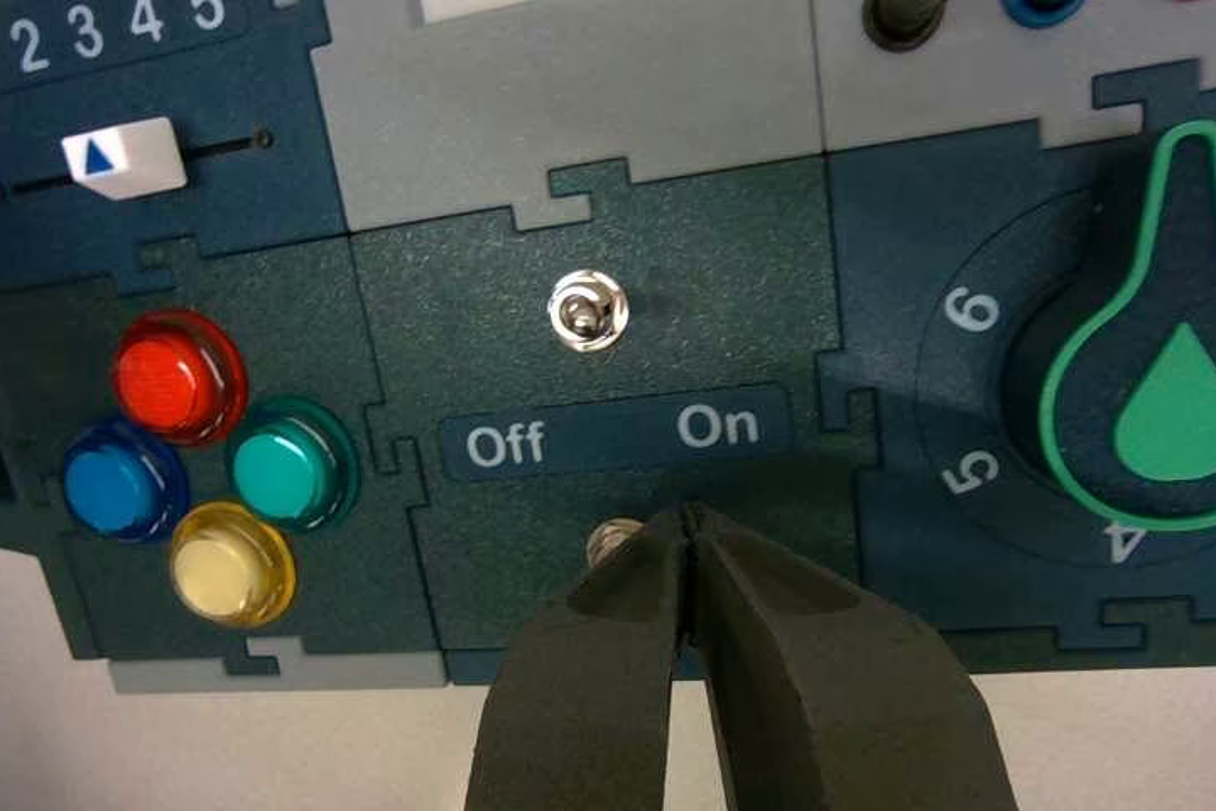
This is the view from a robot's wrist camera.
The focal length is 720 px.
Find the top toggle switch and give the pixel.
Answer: 585,311
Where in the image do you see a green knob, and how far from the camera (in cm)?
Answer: 1183,377, 11.2 cm
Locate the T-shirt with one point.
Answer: I can't see the T-shirt here.
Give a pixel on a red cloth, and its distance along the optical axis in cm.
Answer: I can't find the red cloth in this picture.
